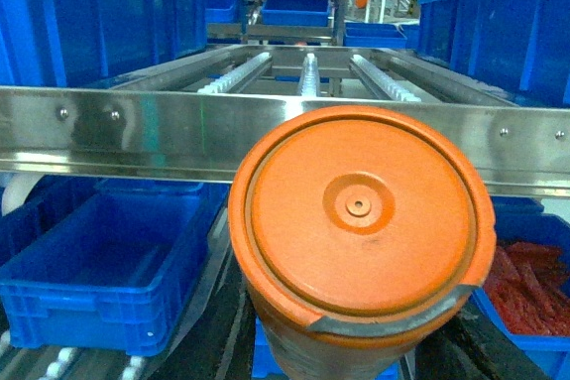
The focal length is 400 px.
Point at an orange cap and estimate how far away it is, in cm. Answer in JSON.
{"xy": [363, 214], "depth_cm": 6.7}
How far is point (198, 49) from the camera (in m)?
1.171
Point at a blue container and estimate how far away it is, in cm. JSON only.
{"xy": [82, 306], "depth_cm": 71.4}
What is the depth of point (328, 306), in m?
0.062
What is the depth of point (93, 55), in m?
0.520
